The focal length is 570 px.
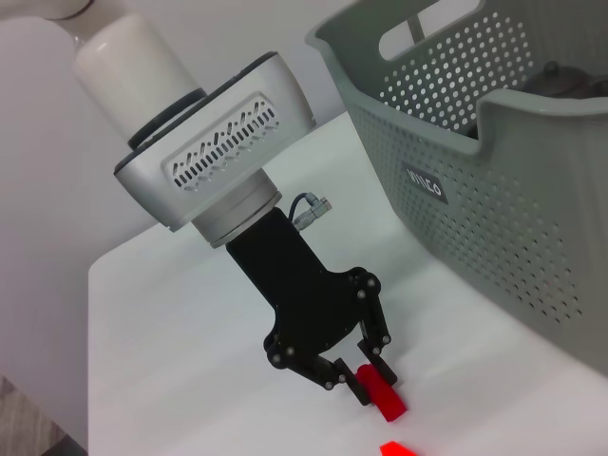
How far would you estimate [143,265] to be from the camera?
73.8 centimetres

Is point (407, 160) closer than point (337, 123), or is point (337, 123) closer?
point (407, 160)

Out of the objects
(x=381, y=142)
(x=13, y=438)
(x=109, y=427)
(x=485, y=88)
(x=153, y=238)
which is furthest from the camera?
(x=13, y=438)

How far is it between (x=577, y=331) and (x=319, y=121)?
599 millimetres

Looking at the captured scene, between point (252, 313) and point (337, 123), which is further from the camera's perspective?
point (337, 123)

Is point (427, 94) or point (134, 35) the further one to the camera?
point (427, 94)

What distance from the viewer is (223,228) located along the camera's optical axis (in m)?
0.342

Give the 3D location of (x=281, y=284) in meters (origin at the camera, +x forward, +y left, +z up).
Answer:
(0.356, 0.018, -0.033)

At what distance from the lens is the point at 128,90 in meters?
0.324

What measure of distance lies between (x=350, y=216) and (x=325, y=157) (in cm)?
16.6

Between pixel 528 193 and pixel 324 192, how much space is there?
1.327ft

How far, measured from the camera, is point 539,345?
1.246 ft

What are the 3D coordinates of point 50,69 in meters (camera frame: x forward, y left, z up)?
(0.714, 0.318, 0.198)

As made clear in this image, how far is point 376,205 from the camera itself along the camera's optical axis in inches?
23.72

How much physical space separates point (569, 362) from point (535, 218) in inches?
4.63

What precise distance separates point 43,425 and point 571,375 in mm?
1970

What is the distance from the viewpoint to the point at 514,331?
1.303ft

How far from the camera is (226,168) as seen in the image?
12.20 inches

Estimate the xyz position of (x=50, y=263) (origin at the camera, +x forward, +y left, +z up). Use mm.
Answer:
(819, 365, -47)

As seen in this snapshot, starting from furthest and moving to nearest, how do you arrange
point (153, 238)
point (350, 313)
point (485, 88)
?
point (153, 238)
point (485, 88)
point (350, 313)

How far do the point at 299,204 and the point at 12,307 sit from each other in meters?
0.459

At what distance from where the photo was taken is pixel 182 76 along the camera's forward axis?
34.2 centimetres

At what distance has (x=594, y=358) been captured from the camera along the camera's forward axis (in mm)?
333
